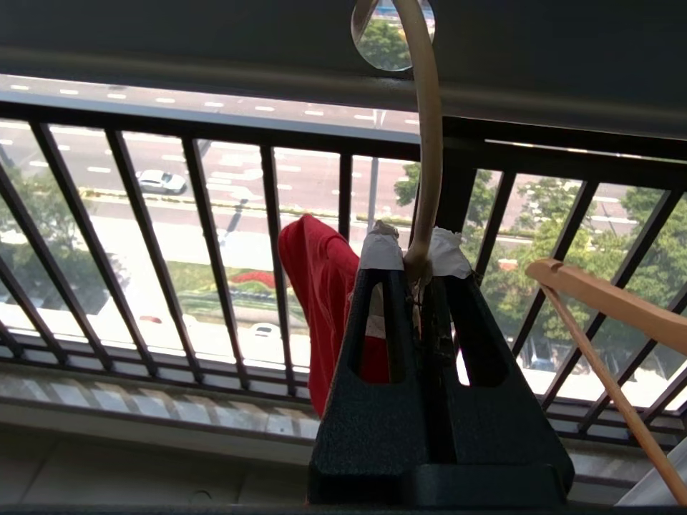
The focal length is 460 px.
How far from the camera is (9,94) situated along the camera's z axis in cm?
74.2

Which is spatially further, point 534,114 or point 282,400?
point 282,400

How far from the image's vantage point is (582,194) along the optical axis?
0.696 meters

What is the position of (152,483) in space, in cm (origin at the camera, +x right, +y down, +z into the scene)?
(-53.9, 64.3, 134.8)

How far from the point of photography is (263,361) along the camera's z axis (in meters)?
1.214

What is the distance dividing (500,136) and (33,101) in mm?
698

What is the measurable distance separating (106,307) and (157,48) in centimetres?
80.8

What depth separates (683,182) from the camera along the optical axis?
610mm

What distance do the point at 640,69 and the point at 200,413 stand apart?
116.5 cm

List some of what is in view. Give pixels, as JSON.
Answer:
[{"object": "white wire hanger", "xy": [429, 144]}]

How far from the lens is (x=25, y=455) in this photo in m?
1.420

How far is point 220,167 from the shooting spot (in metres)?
0.793

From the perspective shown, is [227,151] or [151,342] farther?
[151,342]

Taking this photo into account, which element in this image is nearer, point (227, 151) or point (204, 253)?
point (227, 151)

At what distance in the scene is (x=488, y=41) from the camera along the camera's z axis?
18.91 inches

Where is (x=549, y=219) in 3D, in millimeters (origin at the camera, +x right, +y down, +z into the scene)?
(348, -65, 760)

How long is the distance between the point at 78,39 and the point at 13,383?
3.622 ft

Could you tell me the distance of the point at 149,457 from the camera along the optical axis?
1401 millimetres
